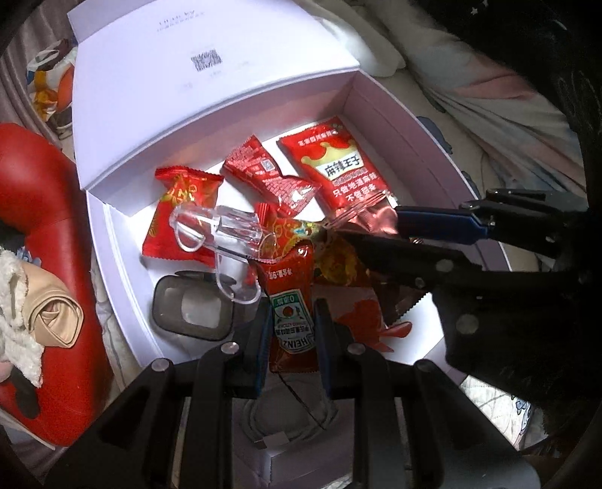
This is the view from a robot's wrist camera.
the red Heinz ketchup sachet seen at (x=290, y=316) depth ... 4.3 inches.
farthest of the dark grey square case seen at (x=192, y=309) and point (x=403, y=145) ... Point (x=403, y=145).
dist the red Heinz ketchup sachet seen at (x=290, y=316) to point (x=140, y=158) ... 4.8 inches.
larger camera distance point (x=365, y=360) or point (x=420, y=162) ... Point (x=420, y=162).
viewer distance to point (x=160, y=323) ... 4.1 inches.
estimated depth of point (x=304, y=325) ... 4.2 inches.
